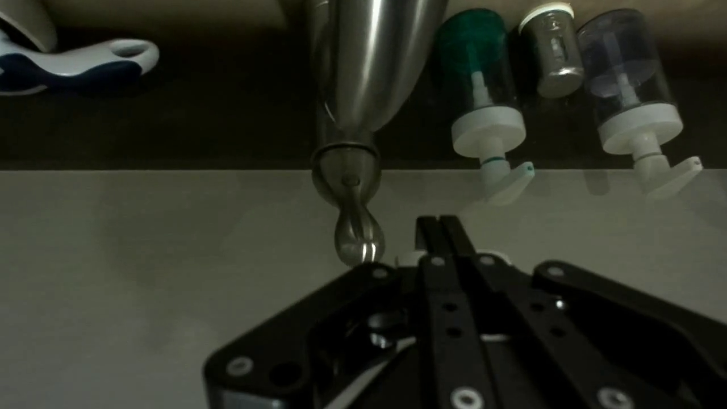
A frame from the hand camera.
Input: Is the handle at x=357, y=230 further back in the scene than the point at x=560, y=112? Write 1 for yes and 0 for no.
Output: 0
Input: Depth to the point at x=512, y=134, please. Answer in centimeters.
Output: Maybe 33.7 centimeters.
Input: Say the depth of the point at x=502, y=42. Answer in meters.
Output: 0.364 meters.
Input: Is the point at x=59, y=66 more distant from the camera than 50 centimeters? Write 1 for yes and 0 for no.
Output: 0
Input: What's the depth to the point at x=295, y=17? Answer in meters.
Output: It's 0.362 meters away.
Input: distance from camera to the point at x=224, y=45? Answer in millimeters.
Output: 388 millimeters or so.
